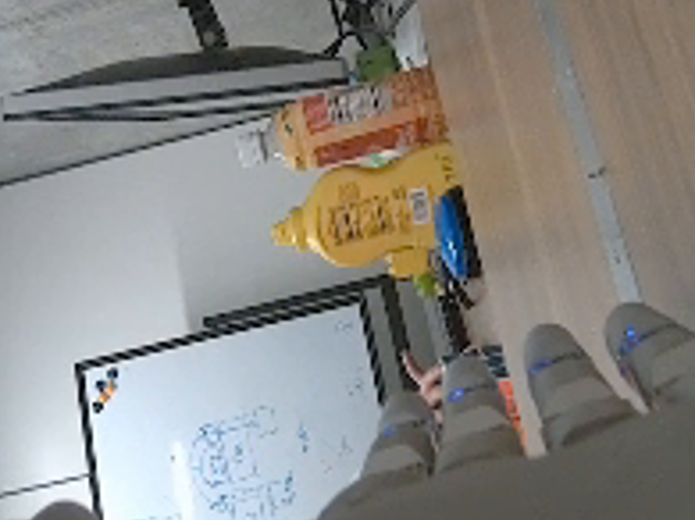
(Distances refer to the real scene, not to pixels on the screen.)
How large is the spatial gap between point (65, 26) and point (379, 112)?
4.061 ft

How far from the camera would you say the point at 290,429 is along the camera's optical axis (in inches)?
75.63

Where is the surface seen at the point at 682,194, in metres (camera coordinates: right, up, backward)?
(0.079, 0.014, -0.193)

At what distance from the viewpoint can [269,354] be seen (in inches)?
77.34

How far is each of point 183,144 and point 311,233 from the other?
171.3 centimetres

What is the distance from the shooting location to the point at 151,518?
1.908m

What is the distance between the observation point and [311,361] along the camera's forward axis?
6.407 ft

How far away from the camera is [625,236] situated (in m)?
0.239

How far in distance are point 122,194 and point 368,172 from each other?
5.782 ft

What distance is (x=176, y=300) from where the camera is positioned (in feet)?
7.494

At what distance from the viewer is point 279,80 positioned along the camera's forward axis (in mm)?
807

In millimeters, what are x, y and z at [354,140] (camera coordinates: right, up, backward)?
(4, 104, -754)

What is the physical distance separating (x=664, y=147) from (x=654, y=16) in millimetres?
29

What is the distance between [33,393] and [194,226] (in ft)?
2.126

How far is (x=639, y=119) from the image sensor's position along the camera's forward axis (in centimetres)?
20.8

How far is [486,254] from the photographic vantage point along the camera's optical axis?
48.4 cm

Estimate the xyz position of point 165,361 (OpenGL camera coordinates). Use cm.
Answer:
(-46.9, -23.8, -198.3)
